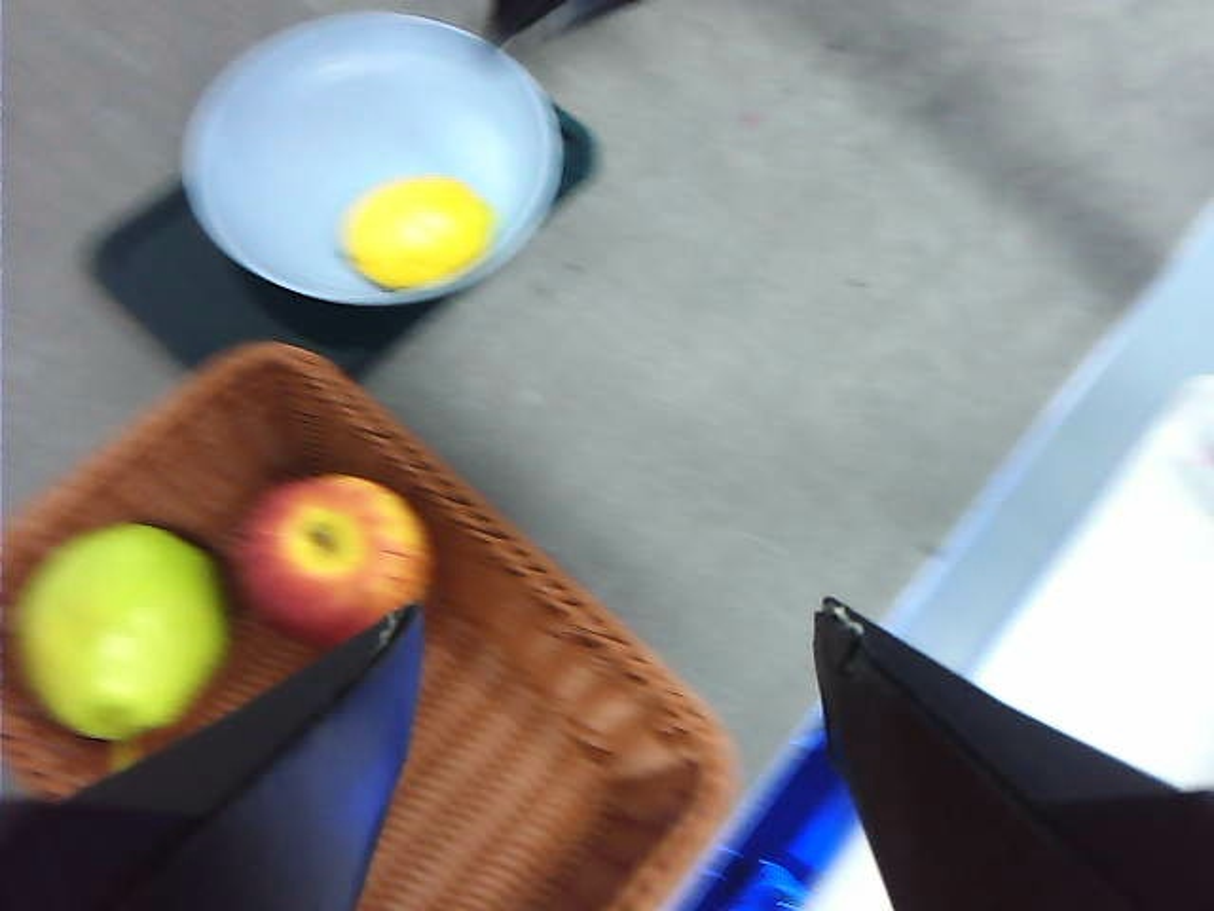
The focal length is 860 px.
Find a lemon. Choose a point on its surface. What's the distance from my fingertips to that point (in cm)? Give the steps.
Where the fingertips would meet: at (620, 631), depth ≈ 13.3 cm
Lemon: at (418, 228), depth ≈ 44.3 cm
Forward = object depth - fingertip depth = 44.3 - 13.3 = 31.0 cm
Right of the fingertips ≈ -10.4 cm
Down from the fingertips ≈ -14.4 cm
Straight-line distance = sqrt(forward^2 + right^2 + down^2) = sqrt(31.0^2 + (-10.4)^2 + (-14.4)^2) = 35.7 cm
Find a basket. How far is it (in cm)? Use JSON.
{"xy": [552, 758], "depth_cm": 38.8}
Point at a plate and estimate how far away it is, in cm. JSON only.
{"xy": [306, 135], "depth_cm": 53.1}
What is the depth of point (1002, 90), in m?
0.580
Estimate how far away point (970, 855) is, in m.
0.088
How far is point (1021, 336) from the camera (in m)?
0.502
